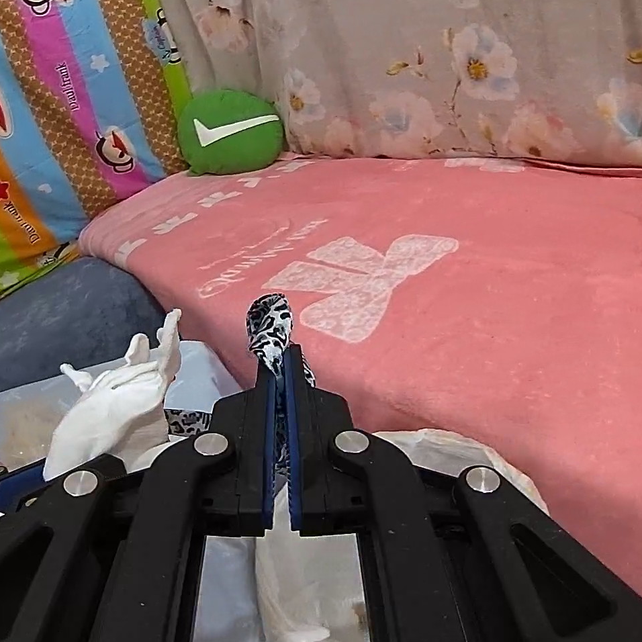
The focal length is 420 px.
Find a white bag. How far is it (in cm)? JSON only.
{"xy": [309, 585], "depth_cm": 26.0}
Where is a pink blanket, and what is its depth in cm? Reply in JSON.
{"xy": [544, 315], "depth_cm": 41.3}
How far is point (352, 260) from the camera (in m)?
0.640
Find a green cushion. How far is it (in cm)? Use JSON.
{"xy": [227, 130], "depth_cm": 129.3}
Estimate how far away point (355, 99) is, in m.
1.051
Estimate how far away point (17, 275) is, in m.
1.043
